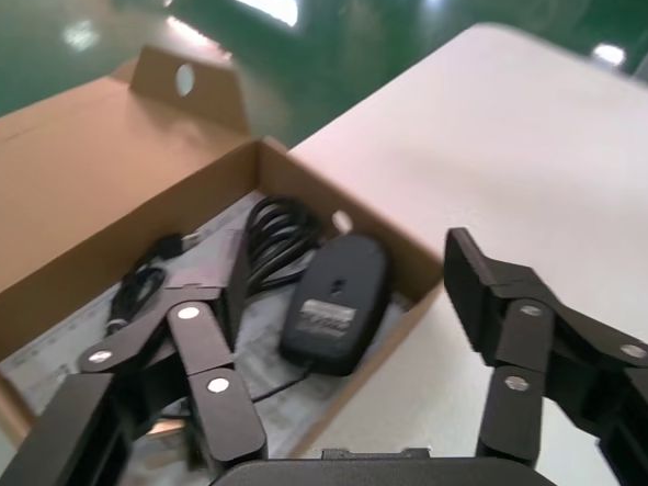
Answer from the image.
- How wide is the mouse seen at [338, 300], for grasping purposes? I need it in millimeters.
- 58 mm
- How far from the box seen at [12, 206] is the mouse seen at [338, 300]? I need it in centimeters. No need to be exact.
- 22 cm
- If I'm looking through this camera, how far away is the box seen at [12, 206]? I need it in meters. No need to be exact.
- 0.32 m
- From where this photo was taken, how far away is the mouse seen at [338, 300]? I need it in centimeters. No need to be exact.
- 30 cm
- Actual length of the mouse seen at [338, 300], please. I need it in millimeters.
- 99 mm
